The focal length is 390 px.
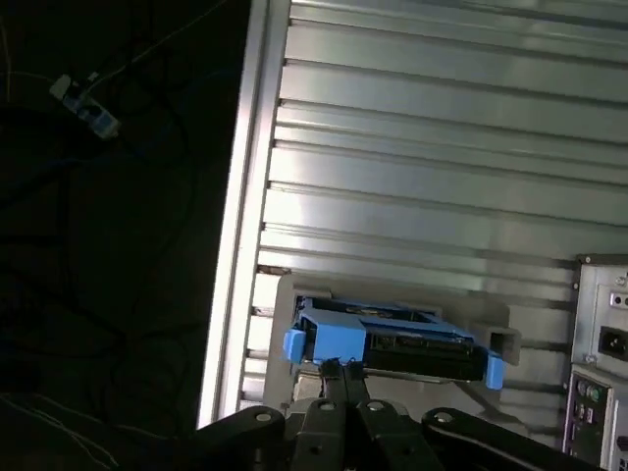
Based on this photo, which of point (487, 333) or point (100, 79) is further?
point (100, 79)

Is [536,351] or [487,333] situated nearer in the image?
[487,333]

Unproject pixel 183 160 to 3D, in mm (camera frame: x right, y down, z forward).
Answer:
(-397, -243, 1176)

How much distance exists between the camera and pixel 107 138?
1.166 m

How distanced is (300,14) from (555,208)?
0.306 metres

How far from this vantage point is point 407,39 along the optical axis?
36.8cm

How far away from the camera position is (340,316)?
0.241m

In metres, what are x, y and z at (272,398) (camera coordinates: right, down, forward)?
(-0.037, 0.142, 0.347)

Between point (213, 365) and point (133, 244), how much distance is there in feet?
3.051

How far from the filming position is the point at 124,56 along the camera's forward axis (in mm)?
1176

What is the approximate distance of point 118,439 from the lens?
116.7 centimetres

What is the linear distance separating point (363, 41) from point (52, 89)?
3.788ft

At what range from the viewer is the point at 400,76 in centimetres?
36.7

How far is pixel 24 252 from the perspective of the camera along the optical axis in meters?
1.147

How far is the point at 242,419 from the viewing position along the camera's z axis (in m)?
0.106

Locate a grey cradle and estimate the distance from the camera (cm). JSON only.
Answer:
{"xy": [495, 319], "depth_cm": 35.9}

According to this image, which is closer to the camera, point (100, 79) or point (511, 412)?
point (511, 412)

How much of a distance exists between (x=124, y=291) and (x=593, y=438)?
1164mm
